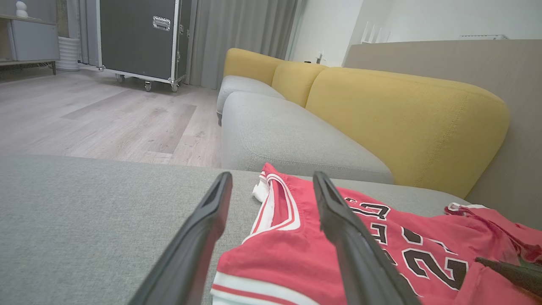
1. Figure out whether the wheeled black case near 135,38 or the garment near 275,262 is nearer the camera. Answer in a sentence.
That would be the garment.
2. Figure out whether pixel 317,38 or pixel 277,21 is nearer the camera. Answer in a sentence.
That would be pixel 317,38.
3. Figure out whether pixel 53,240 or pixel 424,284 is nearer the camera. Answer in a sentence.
That would be pixel 53,240.
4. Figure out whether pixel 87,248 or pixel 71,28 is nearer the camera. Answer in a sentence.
That would be pixel 87,248.
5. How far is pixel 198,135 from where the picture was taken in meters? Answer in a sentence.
The depth is 1.44 m.
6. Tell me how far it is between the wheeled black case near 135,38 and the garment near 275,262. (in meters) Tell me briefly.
Roughly 2.52 m in a straight line.
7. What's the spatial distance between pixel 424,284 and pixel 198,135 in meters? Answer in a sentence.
It comes to 1.42 m.
